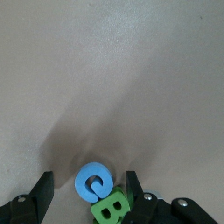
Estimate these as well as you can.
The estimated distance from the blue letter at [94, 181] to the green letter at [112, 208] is 2.7 cm.
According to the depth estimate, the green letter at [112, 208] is 15.0 cm from the camera.
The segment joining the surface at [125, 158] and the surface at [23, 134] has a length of 9.0 cm.
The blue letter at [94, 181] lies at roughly 14.9 cm from the camera.
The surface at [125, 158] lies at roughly 15.7 cm from the camera.
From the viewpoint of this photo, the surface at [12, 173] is 15.2 cm away.
